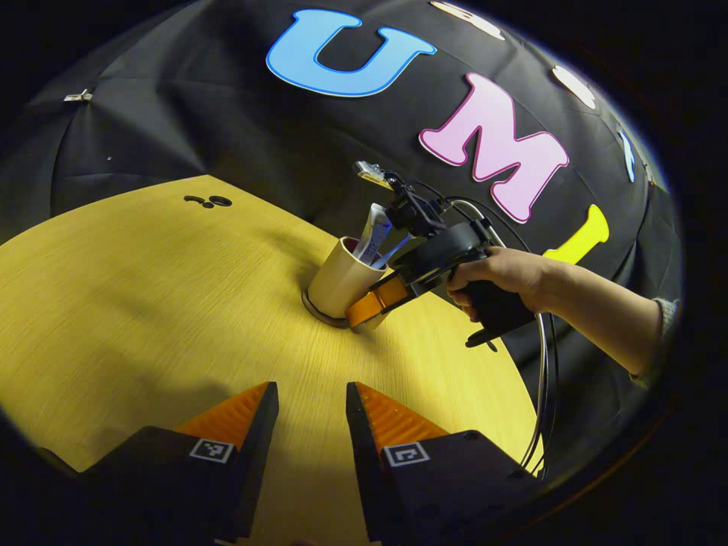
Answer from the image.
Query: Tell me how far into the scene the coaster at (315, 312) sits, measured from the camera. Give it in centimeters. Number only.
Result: 33.0
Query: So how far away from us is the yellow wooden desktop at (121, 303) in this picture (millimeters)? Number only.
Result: 149
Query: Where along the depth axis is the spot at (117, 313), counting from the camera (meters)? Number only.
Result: 0.139
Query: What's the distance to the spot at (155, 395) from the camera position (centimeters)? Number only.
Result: 11.5
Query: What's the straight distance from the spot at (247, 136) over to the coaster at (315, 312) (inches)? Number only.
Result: 18.8
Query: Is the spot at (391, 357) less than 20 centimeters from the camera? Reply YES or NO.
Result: NO.
